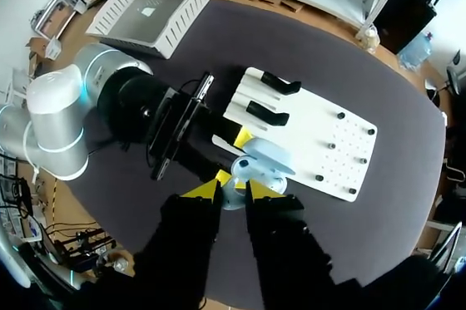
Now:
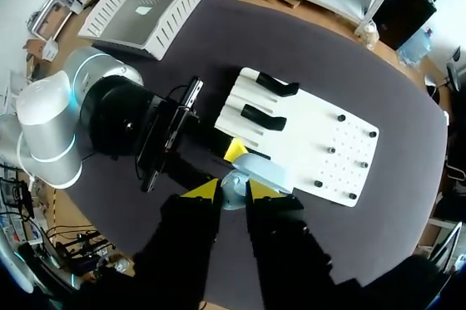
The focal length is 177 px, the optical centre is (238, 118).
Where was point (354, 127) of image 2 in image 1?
[353, 125]
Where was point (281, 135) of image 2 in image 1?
[284, 130]
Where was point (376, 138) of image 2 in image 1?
[374, 135]
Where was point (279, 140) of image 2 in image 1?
[282, 135]
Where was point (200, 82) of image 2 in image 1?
[211, 77]
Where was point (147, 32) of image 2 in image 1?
[157, 31]
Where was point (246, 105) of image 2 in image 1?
[251, 102]
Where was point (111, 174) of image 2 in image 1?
[117, 169]
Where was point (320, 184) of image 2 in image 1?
[321, 179]
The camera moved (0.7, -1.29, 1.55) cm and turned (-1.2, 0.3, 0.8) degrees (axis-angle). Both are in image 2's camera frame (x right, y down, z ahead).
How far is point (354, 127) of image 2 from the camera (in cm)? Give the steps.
In image 1: (353, 125)
Lens distortion: too large to triangulate
Depth ≈ 27.1 cm
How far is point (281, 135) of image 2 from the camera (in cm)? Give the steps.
In image 1: (284, 130)
Lens distortion: small
With the camera's turn undone = (284, 130) rotated by (1.2, -0.3, -0.8) degrees = (283, 126)
Disparity in y = 126 - 135 = -9 px, too small to triangulate
Depth ≈ 28.0 cm
